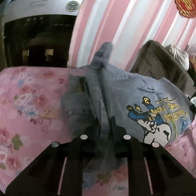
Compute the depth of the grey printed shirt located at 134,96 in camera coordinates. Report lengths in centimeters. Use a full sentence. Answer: The grey printed shirt located at 134,96 is at a depth of 20 cm.
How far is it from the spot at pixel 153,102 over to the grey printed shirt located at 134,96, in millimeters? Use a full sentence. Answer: The Euclidean distance from the spot at pixel 153,102 to the grey printed shirt located at 134,96 measures 57 mm.
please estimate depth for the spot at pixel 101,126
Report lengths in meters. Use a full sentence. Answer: From the lens, the spot at pixel 101,126 is about 0.11 m away.
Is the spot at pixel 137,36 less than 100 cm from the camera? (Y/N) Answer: Y
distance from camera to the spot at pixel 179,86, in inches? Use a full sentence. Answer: In camera coordinates, the spot at pixel 179,86 has a depth of 19 in.
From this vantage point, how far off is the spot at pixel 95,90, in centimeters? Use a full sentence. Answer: The camera sees the spot at pixel 95,90 at a depth of 14 cm.
